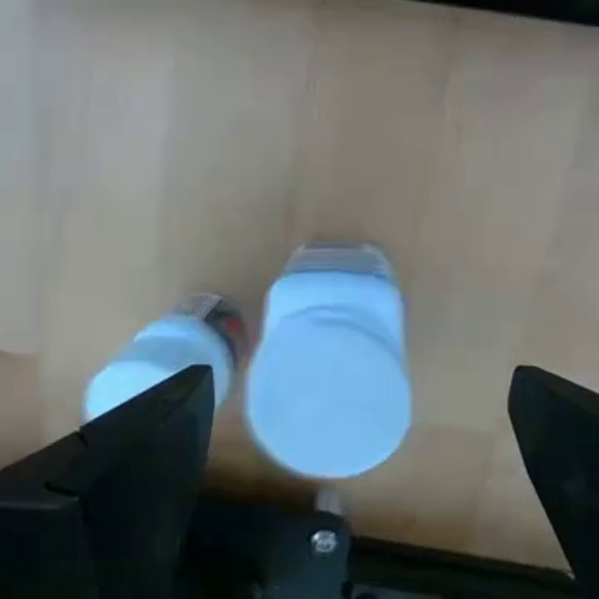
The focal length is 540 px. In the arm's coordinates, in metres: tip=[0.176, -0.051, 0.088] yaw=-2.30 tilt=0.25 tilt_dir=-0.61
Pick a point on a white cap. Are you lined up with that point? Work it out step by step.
White cap: pixel (330, 406)
Spot straight below the gripper: (357, 382)
Gap right in the picture ≈ -0.007 m
Gap up in the picture ≈ -0.006 m
Picture right, in the arm's axes = (cos(yaw), sin(yaw)) = (cos(-2.30), sin(-2.30)) = (-0.666, -0.746)
Picture up, in the arm's axes = (-sin(yaw), cos(yaw)) = (0.746, -0.666)
Move = gap right × picture right + gap up × picture up = -0.007 × (-0.666, -0.746) + (-0.006) × (0.746, -0.666) = (0.000, 0.009) m
Target = tip + move = (0.176, -0.051) + (0.000, 0.009) = (0.176, -0.042) m
Length of the move = √(0.000² + 0.009²) = 0.009 m
Lined up (within 0.02 m)? 0.009 < 0.02, so yes
